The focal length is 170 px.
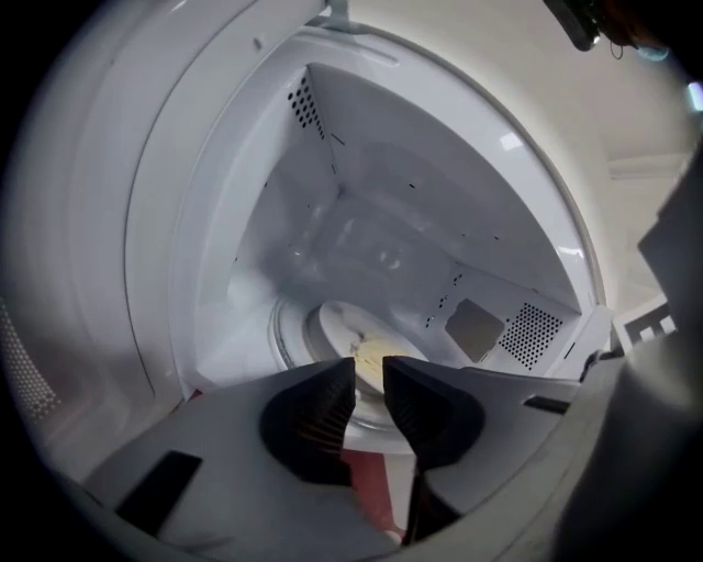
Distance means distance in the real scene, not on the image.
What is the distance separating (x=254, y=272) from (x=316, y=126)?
0.477ft

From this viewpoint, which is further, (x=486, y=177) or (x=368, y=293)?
(x=368, y=293)

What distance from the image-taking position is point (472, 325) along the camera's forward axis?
0.732 ft

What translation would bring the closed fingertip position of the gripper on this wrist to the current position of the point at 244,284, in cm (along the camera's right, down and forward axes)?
(-11.6, -4.5, 2.6)

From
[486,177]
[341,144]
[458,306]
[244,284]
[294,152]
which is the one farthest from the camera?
[458,306]

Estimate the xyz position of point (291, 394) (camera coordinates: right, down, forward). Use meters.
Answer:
(-0.028, 0.048, 0.056)

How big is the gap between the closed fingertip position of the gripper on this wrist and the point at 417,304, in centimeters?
26.7

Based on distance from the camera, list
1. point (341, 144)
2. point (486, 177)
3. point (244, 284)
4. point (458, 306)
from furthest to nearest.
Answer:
point (458, 306), point (244, 284), point (341, 144), point (486, 177)

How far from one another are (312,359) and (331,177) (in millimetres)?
201

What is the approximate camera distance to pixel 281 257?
22.4 centimetres

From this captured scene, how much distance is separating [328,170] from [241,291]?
150 mm

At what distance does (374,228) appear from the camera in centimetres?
30.1

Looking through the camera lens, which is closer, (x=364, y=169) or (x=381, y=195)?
(x=364, y=169)

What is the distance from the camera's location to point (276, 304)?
177 millimetres

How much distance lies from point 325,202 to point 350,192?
0.045 m

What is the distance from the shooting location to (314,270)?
0.311 metres

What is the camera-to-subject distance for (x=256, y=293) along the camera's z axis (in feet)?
0.524

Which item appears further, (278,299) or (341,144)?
(278,299)

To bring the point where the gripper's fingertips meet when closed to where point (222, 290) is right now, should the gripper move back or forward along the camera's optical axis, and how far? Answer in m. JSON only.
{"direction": "back", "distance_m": 0.028}

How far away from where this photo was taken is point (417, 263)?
0.324 meters

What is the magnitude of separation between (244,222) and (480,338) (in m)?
0.287

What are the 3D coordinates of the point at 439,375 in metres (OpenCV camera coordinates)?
(0.037, 0.046, 0.066)

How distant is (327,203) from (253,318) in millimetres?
204

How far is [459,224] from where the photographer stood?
18.2 centimetres

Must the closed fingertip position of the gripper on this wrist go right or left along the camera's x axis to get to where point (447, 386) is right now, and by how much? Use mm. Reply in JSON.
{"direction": "right", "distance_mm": 28}

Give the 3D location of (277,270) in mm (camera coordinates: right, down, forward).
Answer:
(-114, -8, 214)

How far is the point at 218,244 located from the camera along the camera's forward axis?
2.44 inches
